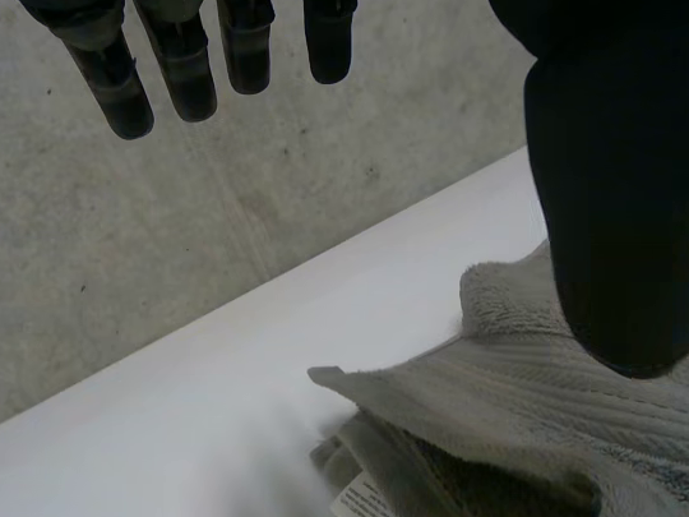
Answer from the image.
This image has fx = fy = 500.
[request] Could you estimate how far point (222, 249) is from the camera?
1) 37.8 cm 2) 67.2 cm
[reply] 2
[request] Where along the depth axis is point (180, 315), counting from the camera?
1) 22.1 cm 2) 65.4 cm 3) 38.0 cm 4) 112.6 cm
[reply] 2
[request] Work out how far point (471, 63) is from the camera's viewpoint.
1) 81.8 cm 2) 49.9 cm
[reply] 1
